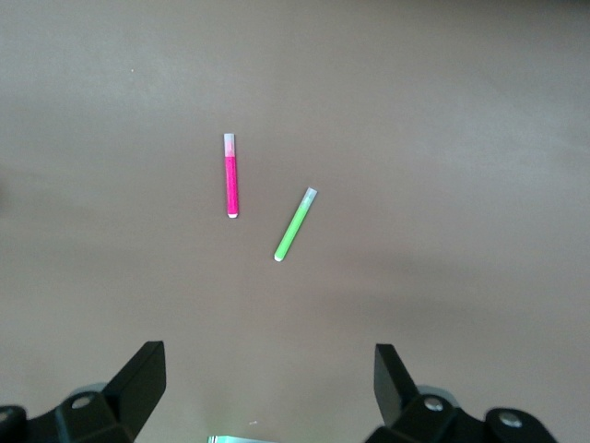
**Question:** How far past the fingertips, in the pointing direction, is the green pen near (295, 226), in centimeters? Tell me briefly.
**Answer:** Around 42.6 cm to go.

**Question:** How far past the fingertips, in the pointing direction, is the magenta pen near (231, 180), in centimeters? Tell me briefly.
**Answer:** Around 41.8 cm to go.

**Question:** What's the planar correction from the current tool axis to the green pen near (295, 226), in centimeters? Tell me briefly.
**Answer:** Shift 1.2 cm to the right and 0.5 cm up.

**Question:** Please check if the fingers are aligned to the magenta pen near (231, 180) within 4.9 cm.
**Answer:** No

